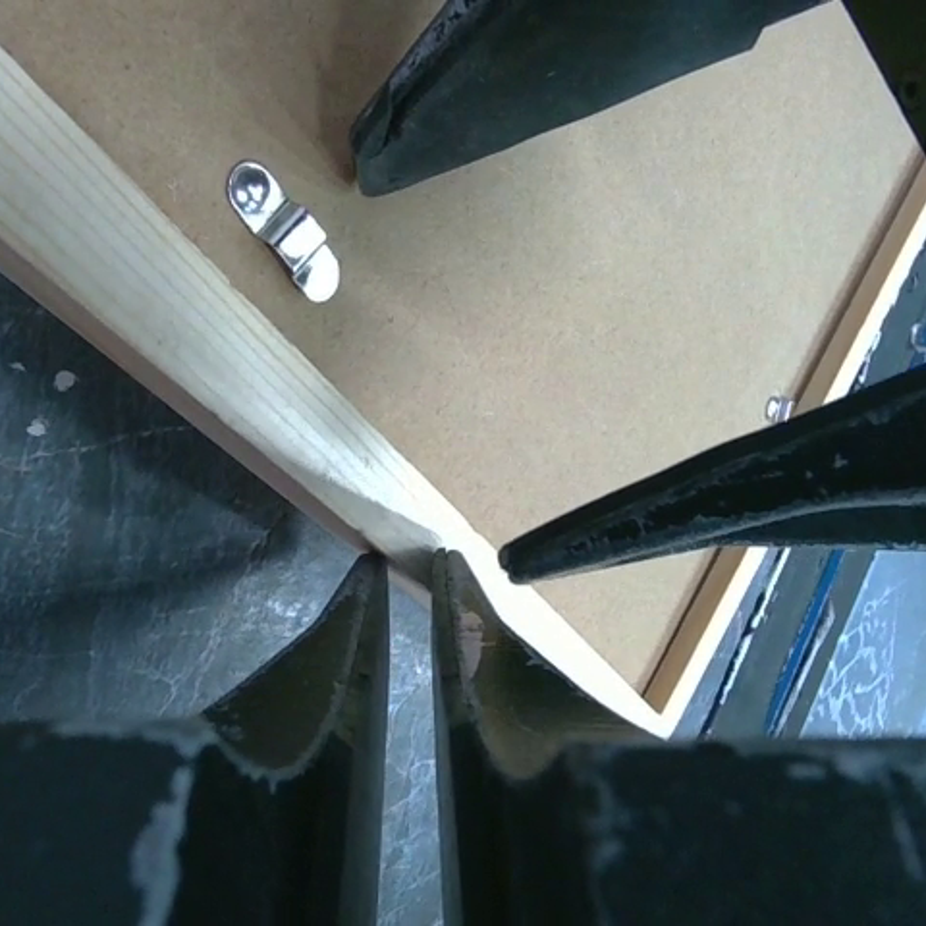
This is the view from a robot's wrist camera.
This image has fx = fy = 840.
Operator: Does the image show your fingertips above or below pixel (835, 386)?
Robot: The fingertips appear below pixel (835, 386) in the image.
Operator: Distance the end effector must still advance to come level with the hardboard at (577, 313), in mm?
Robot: 56 mm along the approach axis.
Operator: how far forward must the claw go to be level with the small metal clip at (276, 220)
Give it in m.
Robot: It's 0.023 m.
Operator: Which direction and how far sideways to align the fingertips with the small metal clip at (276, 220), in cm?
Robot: 1.8 cm to the left or so.
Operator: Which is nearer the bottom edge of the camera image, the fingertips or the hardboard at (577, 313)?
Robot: The fingertips are nearer the bottom of the camera image than the hardboard at (577, 313).
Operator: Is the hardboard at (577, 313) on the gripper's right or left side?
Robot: Right, judging by the image.
